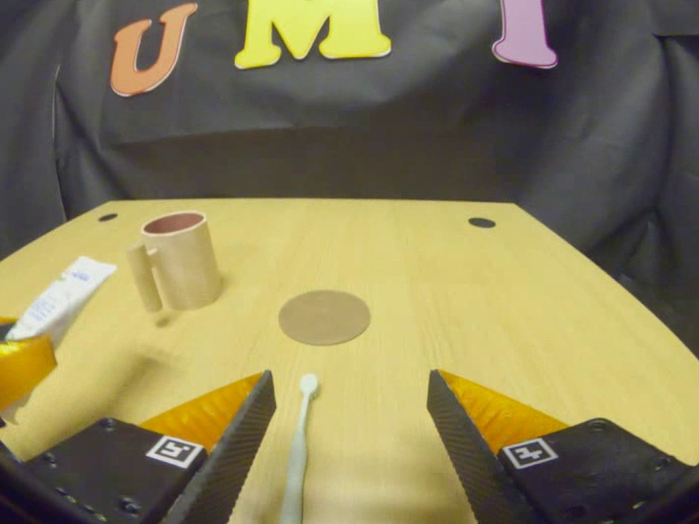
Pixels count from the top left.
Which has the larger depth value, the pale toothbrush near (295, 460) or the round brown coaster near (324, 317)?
The round brown coaster
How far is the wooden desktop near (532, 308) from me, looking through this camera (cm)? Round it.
About 30 centimetres
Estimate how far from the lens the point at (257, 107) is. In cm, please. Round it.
About 59 centimetres
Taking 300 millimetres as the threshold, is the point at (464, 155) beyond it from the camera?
Yep
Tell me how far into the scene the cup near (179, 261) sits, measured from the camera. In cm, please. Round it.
About 28 centimetres
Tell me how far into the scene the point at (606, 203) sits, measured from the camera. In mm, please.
About 521 millimetres
